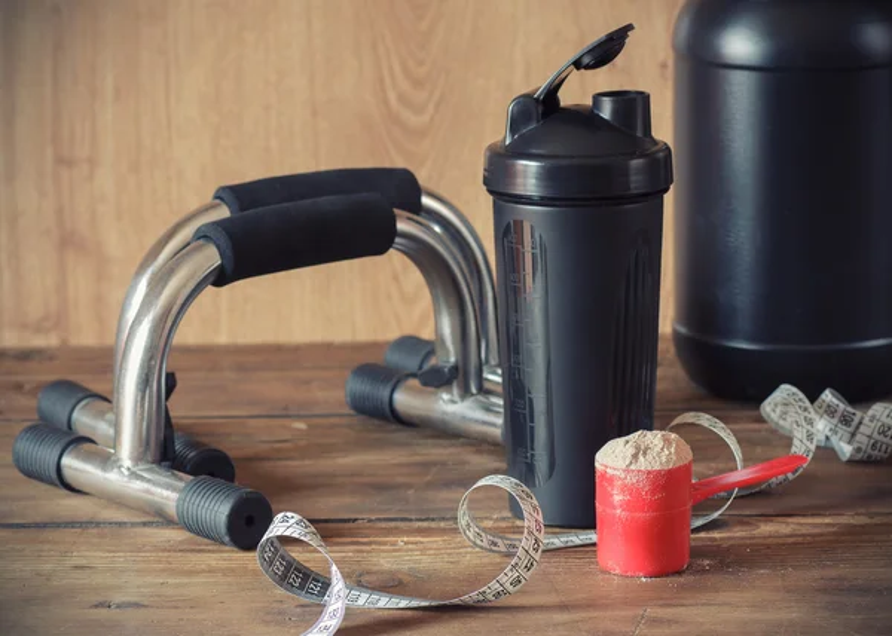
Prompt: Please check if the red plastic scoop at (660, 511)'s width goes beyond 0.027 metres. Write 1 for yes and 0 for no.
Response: 1

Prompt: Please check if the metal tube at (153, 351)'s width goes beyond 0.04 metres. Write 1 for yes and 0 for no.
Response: 0

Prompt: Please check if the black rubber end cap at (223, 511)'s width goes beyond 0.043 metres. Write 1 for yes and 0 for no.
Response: 0

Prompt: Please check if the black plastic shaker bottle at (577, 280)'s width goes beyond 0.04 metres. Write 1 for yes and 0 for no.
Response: 1

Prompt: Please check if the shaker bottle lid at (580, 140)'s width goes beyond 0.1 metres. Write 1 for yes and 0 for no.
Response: 0

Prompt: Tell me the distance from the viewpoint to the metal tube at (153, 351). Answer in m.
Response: 1.112 metres

